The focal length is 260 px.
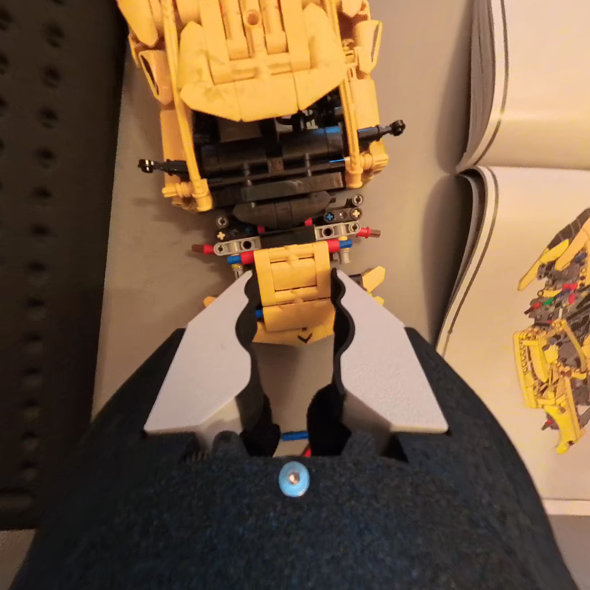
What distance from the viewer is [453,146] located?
178mm

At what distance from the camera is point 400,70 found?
0.566 ft

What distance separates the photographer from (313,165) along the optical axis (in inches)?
5.23

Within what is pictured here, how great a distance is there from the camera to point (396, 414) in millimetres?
64

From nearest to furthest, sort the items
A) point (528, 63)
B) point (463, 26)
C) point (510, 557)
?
1. point (510, 557)
2. point (528, 63)
3. point (463, 26)

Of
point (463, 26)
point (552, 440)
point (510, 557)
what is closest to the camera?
point (510, 557)

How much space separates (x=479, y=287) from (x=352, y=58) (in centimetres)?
14.9

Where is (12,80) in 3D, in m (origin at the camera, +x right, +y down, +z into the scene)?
(-0.153, -0.116, 0.145)

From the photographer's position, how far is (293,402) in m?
0.191

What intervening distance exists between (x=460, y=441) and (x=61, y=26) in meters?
0.260

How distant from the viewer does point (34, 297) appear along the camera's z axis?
158mm

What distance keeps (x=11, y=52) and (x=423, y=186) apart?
25.0 cm

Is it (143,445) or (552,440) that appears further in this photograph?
(552,440)

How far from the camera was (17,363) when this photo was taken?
16.1 cm

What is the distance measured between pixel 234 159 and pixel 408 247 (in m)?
0.127

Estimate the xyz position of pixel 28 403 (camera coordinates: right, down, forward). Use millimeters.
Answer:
(-168, 69, 165)

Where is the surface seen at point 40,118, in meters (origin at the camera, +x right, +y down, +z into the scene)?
(-0.142, -0.099, 0.149)

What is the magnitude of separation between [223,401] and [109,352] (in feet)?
0.530

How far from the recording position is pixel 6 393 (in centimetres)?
16.2

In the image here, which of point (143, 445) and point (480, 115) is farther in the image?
point (480, 115)

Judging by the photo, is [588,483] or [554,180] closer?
[554,180]

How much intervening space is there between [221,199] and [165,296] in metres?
0.086

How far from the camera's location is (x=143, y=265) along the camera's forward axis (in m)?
0.179
